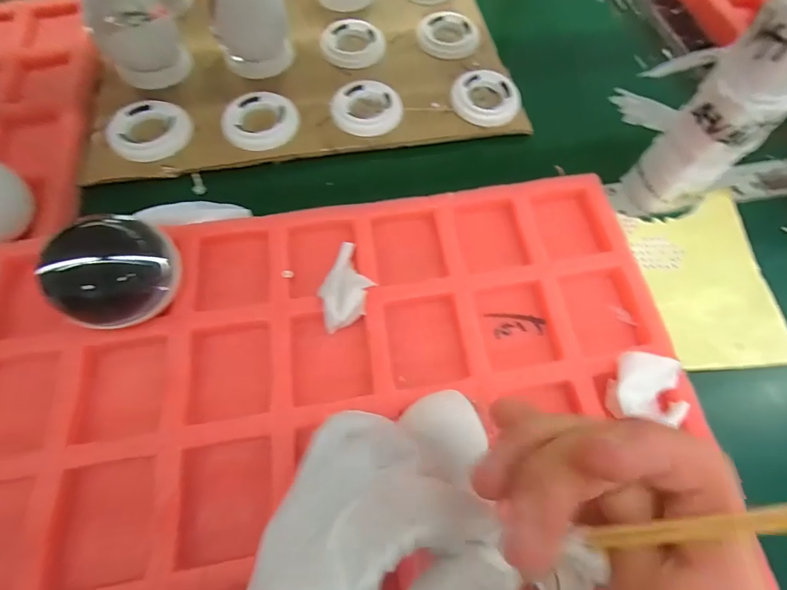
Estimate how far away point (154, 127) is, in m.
0.380
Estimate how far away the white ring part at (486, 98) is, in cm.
43.0
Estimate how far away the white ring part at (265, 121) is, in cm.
39.7
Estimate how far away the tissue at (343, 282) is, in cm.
30.9
